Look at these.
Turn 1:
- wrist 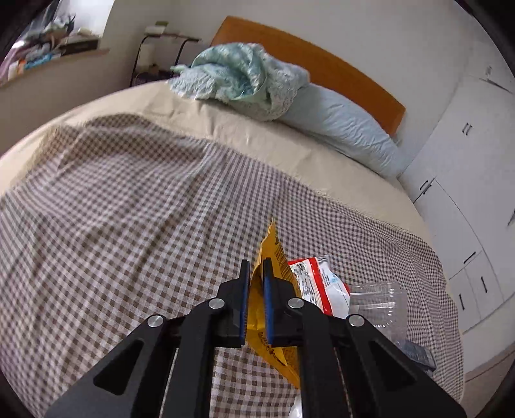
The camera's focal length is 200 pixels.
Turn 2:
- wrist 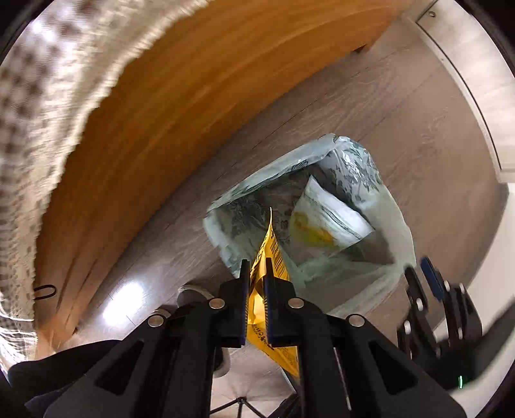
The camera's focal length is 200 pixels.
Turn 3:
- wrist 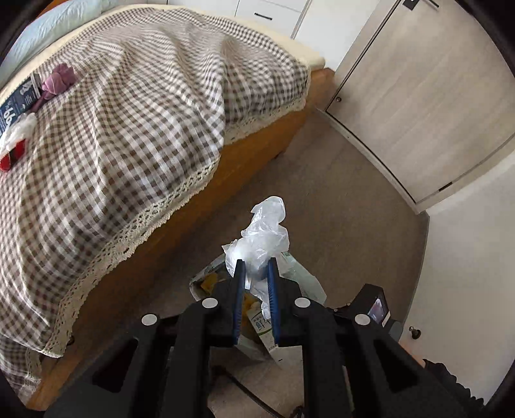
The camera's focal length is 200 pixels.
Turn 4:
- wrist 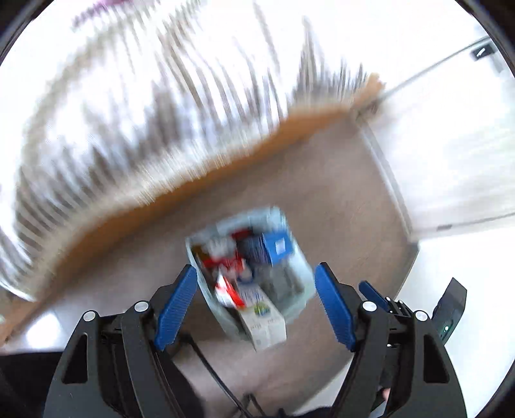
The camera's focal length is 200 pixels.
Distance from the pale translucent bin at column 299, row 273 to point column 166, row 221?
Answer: Estimated: 0.388 m.
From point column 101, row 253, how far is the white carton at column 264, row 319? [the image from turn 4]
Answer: They're about 0.475 m apart.
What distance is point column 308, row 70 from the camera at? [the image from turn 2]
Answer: It's 0.312 m away.
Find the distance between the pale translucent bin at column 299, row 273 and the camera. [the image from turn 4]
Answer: I'd estimate 0.437 m.
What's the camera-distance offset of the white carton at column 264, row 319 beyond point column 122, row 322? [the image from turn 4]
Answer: By about 0.299 m.
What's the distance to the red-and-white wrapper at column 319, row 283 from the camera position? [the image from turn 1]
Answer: Maybe 0.229 m.
